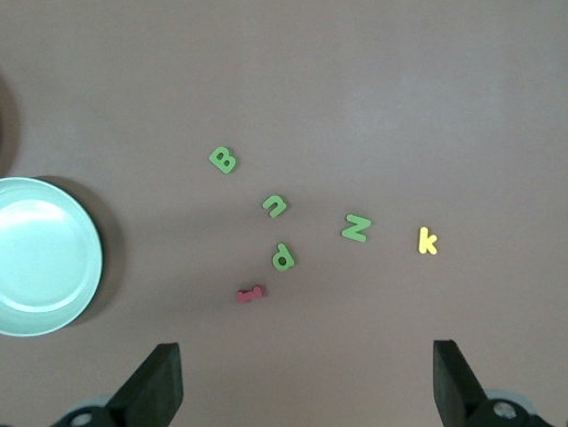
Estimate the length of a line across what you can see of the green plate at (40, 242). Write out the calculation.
Physical size ≈ 19.0 cm
Opposite edges: (41, 181), (41, 333)
Size in pixels = 333 − 181 = 152 px
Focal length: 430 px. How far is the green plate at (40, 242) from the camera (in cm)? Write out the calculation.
Distance = focal length × physical size ÷ size in pixels = 430 × 19.0 ÷ 152 = 53.8 cm
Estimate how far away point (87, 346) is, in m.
0.558
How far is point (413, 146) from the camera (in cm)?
53.8
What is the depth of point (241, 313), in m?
0.554
